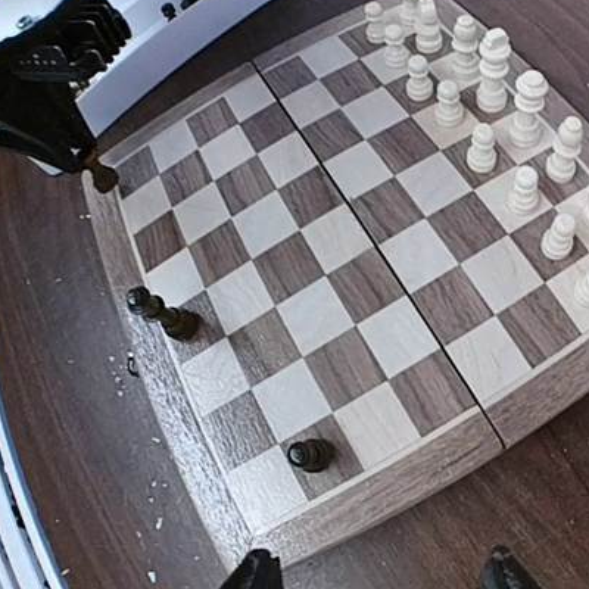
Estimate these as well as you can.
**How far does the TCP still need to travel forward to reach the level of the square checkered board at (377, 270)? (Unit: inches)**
6.6

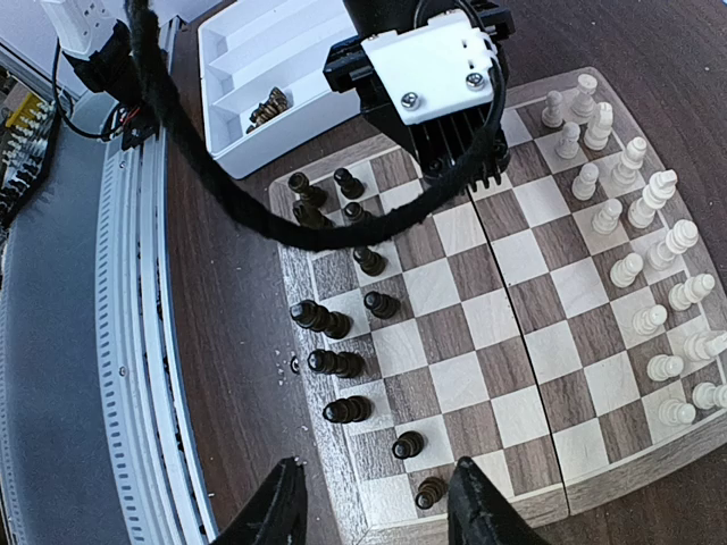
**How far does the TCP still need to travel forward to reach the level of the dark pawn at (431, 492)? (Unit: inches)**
2.4

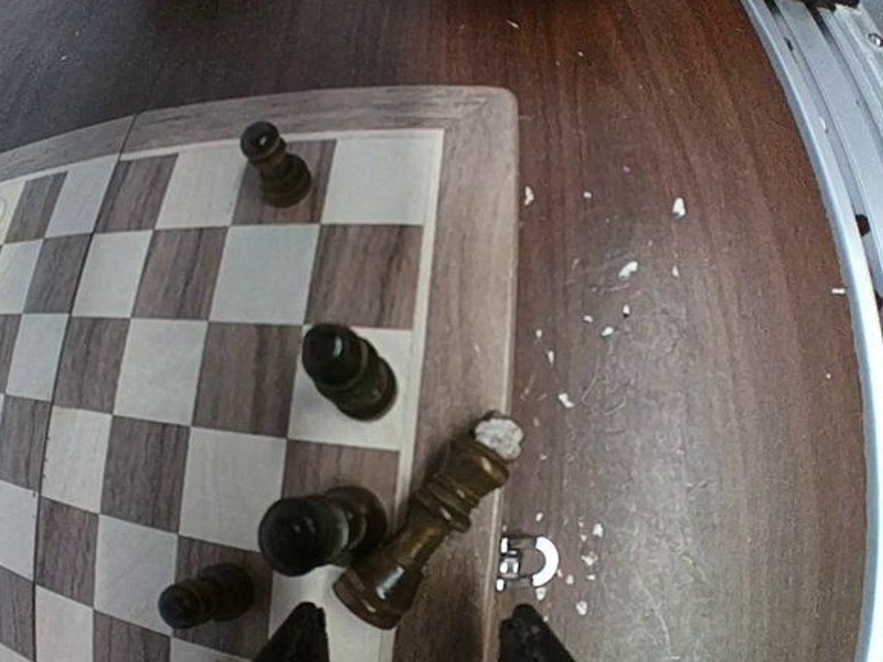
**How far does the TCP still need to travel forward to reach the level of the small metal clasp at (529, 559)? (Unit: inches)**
1.5

